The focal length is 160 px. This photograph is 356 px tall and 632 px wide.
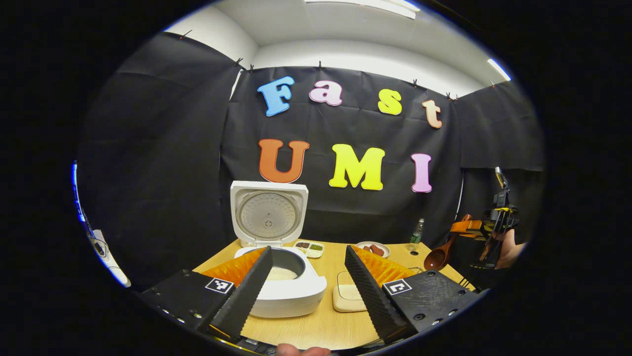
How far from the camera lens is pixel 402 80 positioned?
80.9 cm

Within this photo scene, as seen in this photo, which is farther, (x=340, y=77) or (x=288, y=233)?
(x=340, y=77)

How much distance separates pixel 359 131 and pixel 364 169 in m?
0.267

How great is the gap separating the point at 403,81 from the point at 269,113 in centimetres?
102.3

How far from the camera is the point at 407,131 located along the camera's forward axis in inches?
32.90

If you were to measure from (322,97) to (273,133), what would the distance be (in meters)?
0.409

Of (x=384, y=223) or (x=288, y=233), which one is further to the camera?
(x=384, y=223)

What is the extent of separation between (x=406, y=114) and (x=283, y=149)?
2.777 ft

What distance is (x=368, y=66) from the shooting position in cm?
85.9

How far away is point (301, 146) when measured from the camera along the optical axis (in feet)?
2.959

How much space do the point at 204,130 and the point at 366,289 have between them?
0.992 meters

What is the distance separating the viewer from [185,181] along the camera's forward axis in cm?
62.0

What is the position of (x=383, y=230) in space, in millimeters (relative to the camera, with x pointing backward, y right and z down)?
(-884, 435, 359)

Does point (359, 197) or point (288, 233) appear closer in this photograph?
point (288, 233)

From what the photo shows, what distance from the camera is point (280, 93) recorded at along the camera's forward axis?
874mm

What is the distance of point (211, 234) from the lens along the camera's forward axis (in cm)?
77.9

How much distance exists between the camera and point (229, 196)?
89.4 centimetres

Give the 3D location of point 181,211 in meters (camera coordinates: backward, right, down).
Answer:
(-0.591, -0.702, 0.184)

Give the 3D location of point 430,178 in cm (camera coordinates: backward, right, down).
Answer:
(-81.8, 74.6, -1.7)

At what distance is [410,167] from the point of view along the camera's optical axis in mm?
856

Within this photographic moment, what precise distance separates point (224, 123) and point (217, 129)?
87 mm
